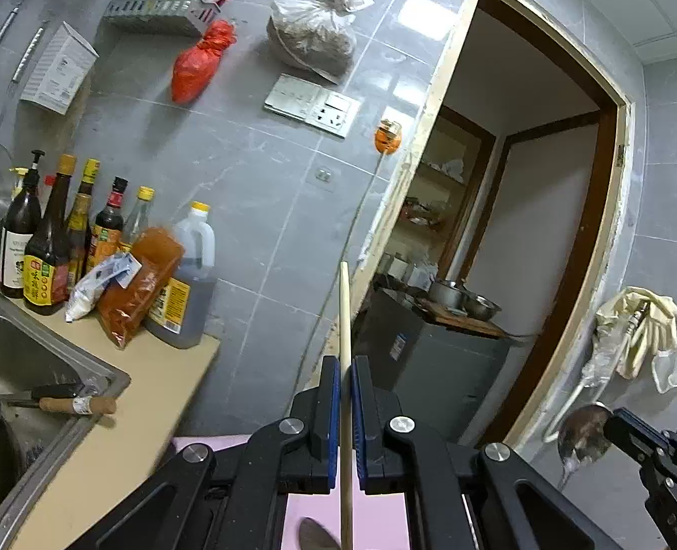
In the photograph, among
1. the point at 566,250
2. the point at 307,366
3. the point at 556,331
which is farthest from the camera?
the point at 566,250

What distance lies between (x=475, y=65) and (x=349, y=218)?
149.9 centimetres

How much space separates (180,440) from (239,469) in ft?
1.19

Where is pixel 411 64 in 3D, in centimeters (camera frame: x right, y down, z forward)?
(15.3, -45.3, 53.8)

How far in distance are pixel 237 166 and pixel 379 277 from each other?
1.43 metres

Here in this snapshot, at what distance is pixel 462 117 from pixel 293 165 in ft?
5.71

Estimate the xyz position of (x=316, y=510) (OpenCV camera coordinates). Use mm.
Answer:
(-25, 246, 256)

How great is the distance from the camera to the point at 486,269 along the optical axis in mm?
1591

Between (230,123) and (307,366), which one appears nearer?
(230,123)

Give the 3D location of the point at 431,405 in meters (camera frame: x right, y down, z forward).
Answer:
(0.370, 0.520, 1.122)

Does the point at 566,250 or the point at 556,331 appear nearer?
the point at 556,331

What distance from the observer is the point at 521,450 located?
774mm

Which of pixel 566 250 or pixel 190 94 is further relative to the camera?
pixel 566 250

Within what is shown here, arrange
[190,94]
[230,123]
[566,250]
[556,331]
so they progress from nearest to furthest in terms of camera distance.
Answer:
1. [190,94]
2. [230,123]
3. [556,331]
4. [566,250]

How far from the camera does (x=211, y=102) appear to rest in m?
0.51

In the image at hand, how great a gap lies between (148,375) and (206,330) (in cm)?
21.1

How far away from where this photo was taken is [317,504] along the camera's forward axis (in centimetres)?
26.3

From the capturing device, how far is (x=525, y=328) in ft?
3.75

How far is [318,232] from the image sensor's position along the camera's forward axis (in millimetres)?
584

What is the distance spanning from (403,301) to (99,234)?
1.13m

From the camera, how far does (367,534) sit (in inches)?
9.90

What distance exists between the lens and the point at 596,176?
2.517 feet

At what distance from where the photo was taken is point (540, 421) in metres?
0.76
